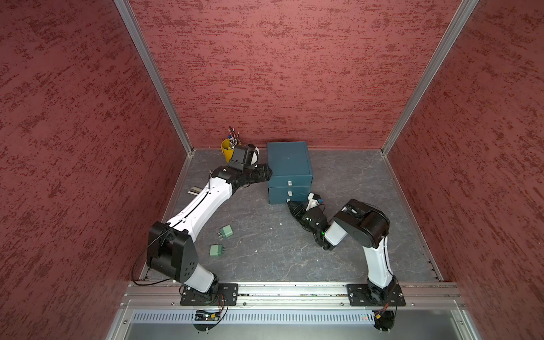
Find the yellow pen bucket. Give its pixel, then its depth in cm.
(225, 144), 113.0 cm
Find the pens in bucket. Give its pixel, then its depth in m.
(234, 140), 1.030 m
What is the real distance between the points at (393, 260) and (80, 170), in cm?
112.8
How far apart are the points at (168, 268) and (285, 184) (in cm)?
51.4
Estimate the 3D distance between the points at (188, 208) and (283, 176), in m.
0.421
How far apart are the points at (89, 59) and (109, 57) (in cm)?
8.5
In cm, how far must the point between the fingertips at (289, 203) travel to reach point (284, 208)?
4.4
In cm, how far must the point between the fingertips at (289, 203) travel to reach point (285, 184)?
15.0
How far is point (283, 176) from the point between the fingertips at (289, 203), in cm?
19.1
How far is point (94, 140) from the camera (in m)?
0.626
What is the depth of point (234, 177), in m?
0.584
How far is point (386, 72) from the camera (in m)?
0.913
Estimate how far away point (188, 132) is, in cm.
118.1
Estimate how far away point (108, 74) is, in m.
0.675
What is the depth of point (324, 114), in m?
1.083
